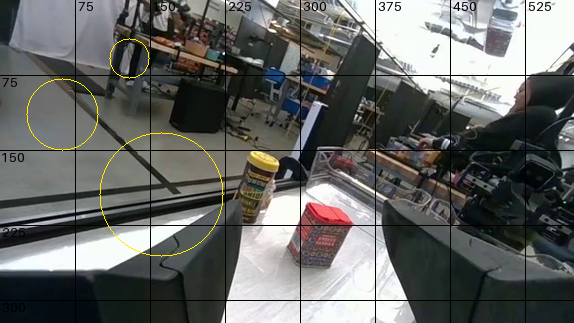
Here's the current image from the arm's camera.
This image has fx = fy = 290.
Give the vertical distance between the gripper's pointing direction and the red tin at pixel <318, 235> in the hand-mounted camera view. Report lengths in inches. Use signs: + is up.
-6.9

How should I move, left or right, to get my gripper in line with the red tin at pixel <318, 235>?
right

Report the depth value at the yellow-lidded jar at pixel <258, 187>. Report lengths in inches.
17.2

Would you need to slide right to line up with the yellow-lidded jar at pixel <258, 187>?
No

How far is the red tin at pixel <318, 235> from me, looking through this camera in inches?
15.8

